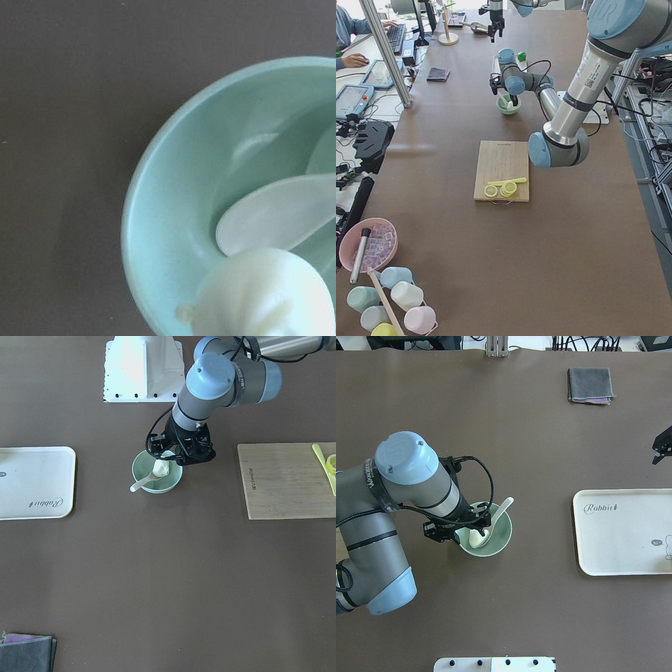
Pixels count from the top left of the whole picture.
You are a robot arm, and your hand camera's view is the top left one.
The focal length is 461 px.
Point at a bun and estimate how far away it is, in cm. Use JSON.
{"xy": [266, 309], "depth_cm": 12.4}
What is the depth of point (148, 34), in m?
0.203
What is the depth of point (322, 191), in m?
0.201
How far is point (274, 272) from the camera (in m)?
0.131
